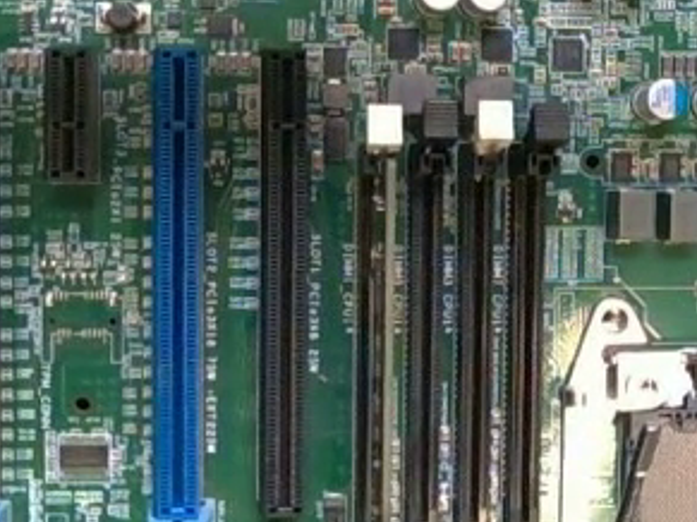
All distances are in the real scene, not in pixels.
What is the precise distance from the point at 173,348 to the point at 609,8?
11.2 centimetres

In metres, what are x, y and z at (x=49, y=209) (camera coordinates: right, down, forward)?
(-0.060, -0.010, 0.185)

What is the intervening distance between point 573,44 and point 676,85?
0.86 inches

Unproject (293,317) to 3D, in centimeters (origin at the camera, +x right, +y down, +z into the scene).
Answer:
(-1.1, 1.1, 18.4)

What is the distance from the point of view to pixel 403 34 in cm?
18.9

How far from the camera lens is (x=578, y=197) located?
0.20m

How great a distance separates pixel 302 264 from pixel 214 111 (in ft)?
0.12

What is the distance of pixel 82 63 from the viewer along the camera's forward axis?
17.6cm

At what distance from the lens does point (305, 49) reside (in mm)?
188

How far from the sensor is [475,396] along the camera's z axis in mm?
194

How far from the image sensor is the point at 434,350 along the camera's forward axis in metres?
0.19

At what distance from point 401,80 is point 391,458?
0.251 ft

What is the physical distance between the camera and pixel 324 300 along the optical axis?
192mm

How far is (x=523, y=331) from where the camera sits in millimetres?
194

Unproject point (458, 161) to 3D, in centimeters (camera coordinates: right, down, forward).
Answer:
(2.2, -2.0, 19.0)

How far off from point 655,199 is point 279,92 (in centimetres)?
7.9

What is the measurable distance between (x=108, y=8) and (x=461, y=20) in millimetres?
71

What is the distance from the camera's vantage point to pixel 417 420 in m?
0.19
